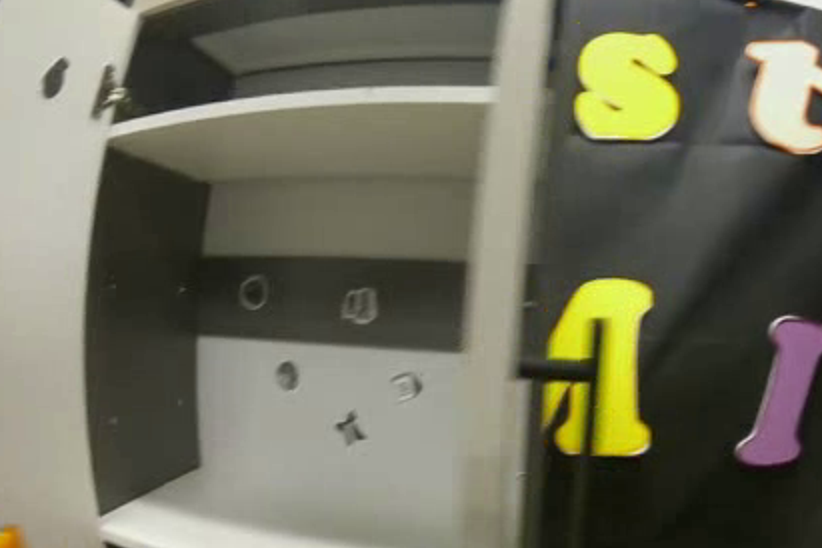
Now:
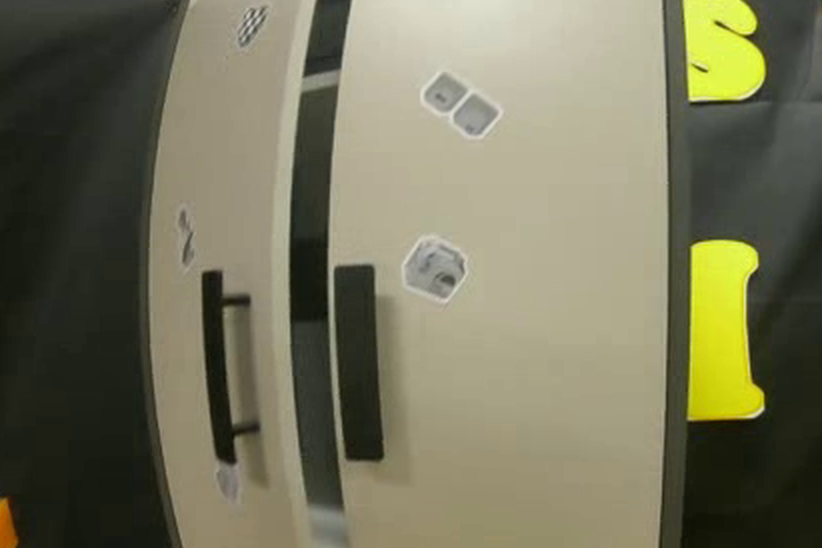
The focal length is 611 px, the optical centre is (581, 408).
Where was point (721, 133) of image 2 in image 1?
[626, 171]
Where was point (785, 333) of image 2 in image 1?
[673, 372]
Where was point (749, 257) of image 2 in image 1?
[643, 296]
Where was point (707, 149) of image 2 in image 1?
[611, 186]
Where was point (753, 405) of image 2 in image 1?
[638, 442]
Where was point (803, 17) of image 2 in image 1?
[723, 59]
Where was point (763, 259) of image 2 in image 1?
[657, 298]
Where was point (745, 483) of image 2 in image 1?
[624, 518]
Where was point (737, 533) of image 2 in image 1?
out of view
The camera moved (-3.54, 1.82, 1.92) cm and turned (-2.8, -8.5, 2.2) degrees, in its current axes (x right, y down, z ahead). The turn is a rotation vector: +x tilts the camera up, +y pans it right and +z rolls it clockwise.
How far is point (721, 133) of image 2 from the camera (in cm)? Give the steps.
Match in image 1: (626, 171)
Lens distortion: too large to triangulate
Estimated depth: about 90.1 cm
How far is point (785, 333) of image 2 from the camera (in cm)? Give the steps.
Match in image 1: (673, 372)
Lens distortion: too large to triangulate
Estimated depth: about 95.0 cm
